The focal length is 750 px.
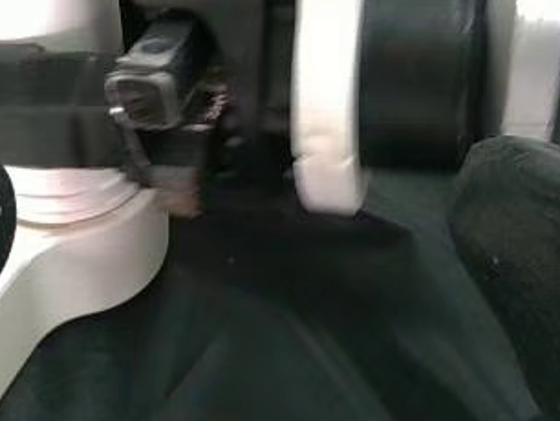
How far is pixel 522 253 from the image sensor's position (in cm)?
8.7

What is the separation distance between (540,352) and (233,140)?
0.072 meters

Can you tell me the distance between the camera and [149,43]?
0.130 metres

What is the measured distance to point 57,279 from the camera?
0.184 metres

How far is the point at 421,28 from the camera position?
12.2 centimetres

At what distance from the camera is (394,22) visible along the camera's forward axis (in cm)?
12.3

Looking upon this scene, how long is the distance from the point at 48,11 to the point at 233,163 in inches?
1.94

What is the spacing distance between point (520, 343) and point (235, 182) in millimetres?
71

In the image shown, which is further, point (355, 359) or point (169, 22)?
point (355, 359)

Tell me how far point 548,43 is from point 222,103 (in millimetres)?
55

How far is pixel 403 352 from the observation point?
0.659 ft

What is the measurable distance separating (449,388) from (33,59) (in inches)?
5.01

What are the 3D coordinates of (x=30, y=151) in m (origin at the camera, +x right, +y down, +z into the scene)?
(-0.051, -0.012, 0.146)

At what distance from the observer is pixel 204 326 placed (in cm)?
20.7

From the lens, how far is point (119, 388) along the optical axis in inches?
7.54

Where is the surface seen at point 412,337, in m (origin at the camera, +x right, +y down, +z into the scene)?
(0.033, 0.032, 0.204)

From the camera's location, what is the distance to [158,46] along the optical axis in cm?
12.9

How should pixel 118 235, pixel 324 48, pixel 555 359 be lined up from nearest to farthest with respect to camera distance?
pixel 555 359
pixel 324 48
pixel 118 235

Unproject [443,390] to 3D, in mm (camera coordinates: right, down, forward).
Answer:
(39, 43, 194)

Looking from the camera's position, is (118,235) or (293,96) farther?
(118,235)

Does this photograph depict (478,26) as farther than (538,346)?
Yes

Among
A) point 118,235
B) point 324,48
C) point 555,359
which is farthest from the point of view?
point 118,235

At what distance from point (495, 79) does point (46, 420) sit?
0.431 ft
